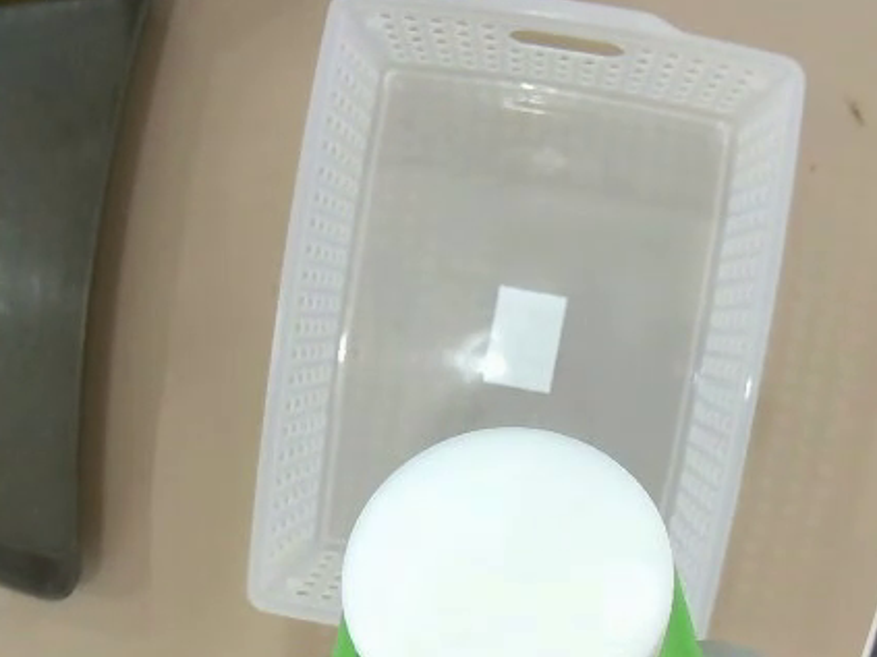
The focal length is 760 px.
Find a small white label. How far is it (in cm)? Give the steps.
Location: (525, 334)
Edges: (512, 386), (529, 290)
Size in the image = √((529 − 512)² + (386 − 290)²) = 97 px
Physical size ≈ 5.0 cm
Depth = focal length × physical size / size in the image = 760 × 5.0 / 97 = 39.2 cm
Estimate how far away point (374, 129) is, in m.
0.370
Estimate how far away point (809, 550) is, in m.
0.402
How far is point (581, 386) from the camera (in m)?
0.390
